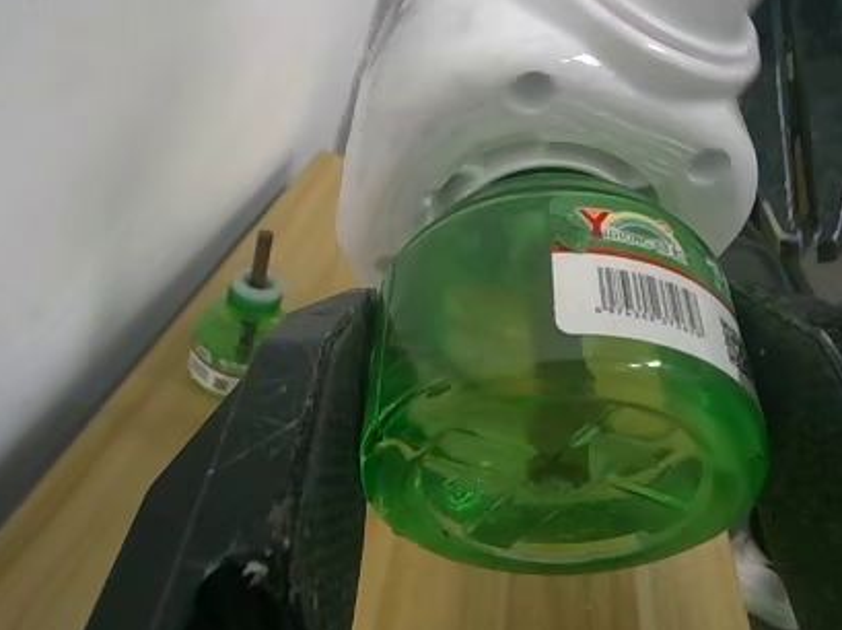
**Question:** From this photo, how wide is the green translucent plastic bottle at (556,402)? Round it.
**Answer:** 4cm

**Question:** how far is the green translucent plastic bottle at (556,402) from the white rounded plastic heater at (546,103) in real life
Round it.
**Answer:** 4cm

